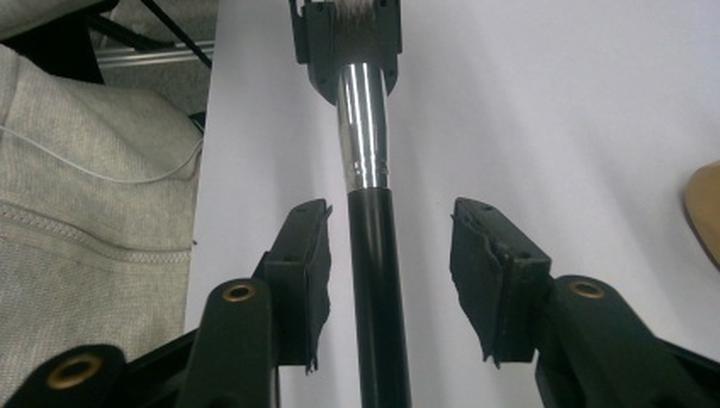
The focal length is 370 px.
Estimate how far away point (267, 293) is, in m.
0.07
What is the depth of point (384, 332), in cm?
11.7
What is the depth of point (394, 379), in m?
0.11
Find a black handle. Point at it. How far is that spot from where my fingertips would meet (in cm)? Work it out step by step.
Where the fingertips would meet: pixel (388, 225), depth ≈ 11.2 cm
Black handle: pixel (376, 276), depth ≈ 12.1 cm
Ahead = object depth − fingertip depth = 12.1 − 11.2 = 0.9 cm
Right of the fingertips ≈ -0.3 cm
Down from the fingertips ≈ 1.7 cm
Distance = √(ahead² + right² + down²) = √(0.9² + (-0.3)² + 1.7²) = 1.9 cm
